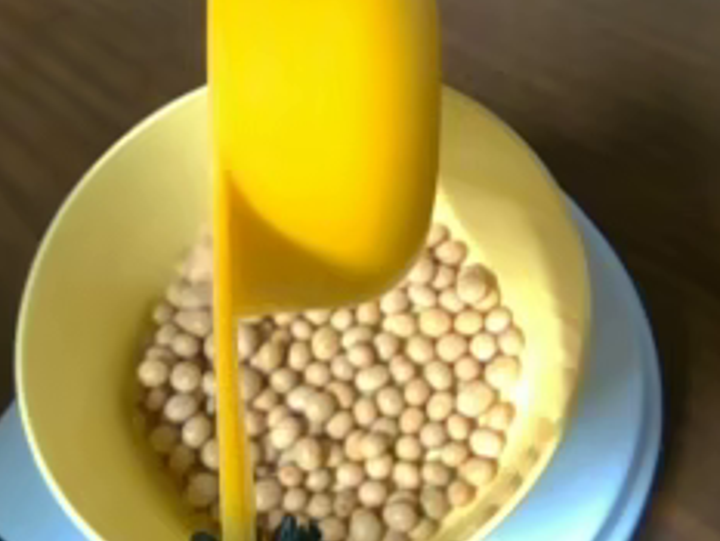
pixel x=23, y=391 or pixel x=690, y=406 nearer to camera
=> Pixel x=23, y=391.
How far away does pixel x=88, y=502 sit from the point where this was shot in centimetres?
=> 19.8 cm.
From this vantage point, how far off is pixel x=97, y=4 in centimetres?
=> 35.7 cm.
